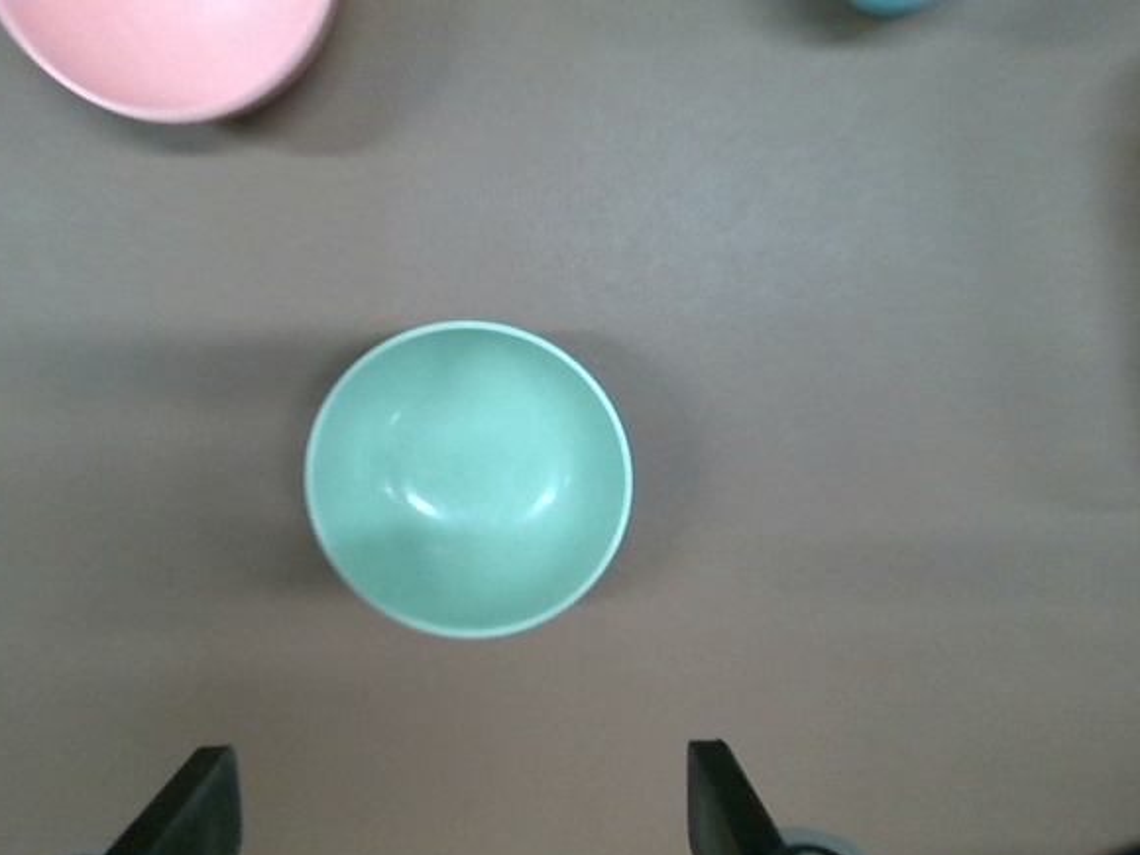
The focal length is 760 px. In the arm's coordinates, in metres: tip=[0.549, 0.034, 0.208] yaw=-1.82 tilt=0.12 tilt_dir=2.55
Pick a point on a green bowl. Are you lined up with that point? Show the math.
Green bowl: at (468, 470)
Going straight down, the gripper lands at: (505, 506)
Offset right in the image ≈ -0.018 m
Offset up in the image ≈ 0.016 m
Image right, in the arm's axes = (cos(yaw), sin(yaw)) = (cos(-1.82), sin(-1.82)) = (-0.247, -0.969)
Image up, in the arm's axes = (-sin(yaw), cos(yaw)) = (0.969, -0.247)
Move = offset right × image right + offset up × image up = -0.018 × (-0.247, -0.969) + 0.016 × (0.969, -0.247) = (0.020, 0.013) m
New position = tip + move = (0.549, 0.034) + (0.020, 0.013) = (0.569, 0.047) m
Length of the move = √(0.020² + 0.013²) = 0.024 m
Lined up (within 0.02 m)? 0.024 ≥ 0.02, so no
